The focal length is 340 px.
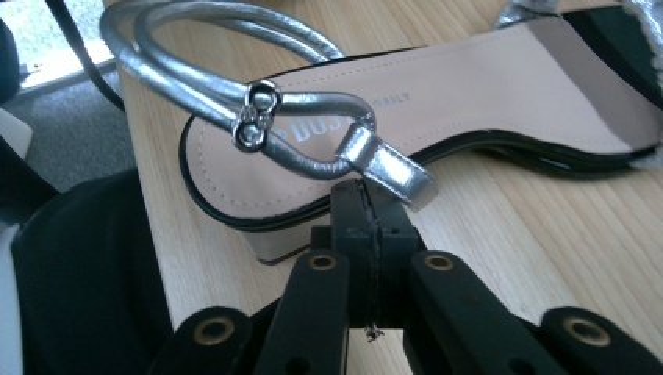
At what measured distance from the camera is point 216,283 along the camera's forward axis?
144 mm

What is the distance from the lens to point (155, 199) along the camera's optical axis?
15.8cm

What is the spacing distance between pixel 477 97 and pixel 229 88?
11.5cm

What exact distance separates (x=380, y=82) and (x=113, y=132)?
969mm

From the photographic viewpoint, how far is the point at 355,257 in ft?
0.251

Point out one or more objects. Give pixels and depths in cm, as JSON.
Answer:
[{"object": "insole", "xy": [487, 102], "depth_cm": 14.8}]

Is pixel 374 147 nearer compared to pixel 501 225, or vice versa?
pixel 374 147

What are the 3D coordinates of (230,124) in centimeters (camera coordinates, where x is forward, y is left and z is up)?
(7.5, 2.2, 1.4)

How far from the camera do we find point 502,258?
143 mm

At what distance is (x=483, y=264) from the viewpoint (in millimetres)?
142

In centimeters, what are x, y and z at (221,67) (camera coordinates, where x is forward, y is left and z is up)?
(18.3, 5.9, 6.4)

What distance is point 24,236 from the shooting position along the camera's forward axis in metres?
0.242

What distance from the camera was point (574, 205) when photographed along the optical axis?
0.490 ft

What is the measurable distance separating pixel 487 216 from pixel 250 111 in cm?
11.8

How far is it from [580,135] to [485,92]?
0.045 m

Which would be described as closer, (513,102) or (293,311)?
(293,311)

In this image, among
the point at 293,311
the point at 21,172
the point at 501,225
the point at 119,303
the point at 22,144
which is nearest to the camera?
the point at 293,311

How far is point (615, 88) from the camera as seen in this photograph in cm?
16.1
